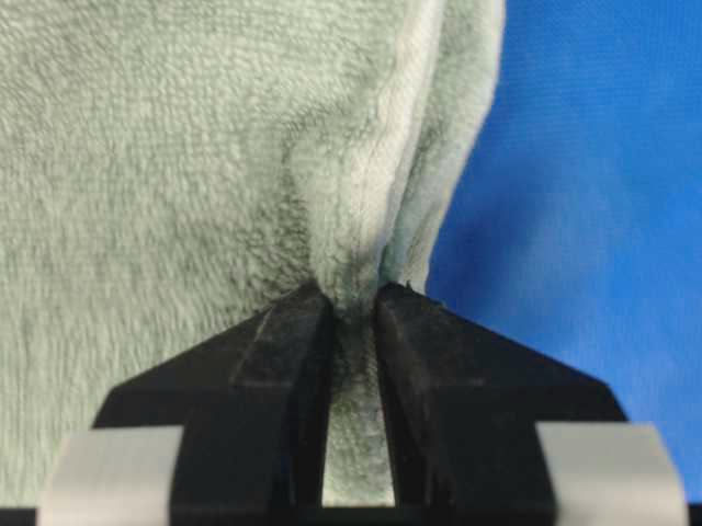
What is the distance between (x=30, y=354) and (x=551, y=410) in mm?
115

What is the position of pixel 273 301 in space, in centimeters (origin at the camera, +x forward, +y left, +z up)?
(14.6, 1.5, -0.6)

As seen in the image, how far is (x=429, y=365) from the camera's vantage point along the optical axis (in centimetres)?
9.3

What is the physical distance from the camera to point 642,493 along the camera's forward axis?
0.069m

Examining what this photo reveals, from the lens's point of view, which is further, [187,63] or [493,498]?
[187,63]

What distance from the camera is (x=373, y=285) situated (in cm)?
13.0

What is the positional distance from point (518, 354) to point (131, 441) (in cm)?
5.3

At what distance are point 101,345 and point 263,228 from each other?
1.70 inches

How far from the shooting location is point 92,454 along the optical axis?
76 mm

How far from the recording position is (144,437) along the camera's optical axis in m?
0.078

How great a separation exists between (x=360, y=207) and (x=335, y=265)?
11 millimetres

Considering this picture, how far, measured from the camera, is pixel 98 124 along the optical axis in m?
0.151

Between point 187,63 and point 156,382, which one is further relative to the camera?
point 187,63

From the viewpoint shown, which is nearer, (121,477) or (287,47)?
(121,477)

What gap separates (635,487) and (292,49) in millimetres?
110

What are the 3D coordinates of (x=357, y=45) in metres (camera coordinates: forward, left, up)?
(0.143, -0.002, 0.046)

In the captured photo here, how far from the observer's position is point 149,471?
7.7 centimetres

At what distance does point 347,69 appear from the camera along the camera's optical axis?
142 mm

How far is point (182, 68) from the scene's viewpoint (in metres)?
0.149

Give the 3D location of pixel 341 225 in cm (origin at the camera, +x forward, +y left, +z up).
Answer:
(12.7, 0.1, 0.9)

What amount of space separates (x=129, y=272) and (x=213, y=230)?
20 millimetres
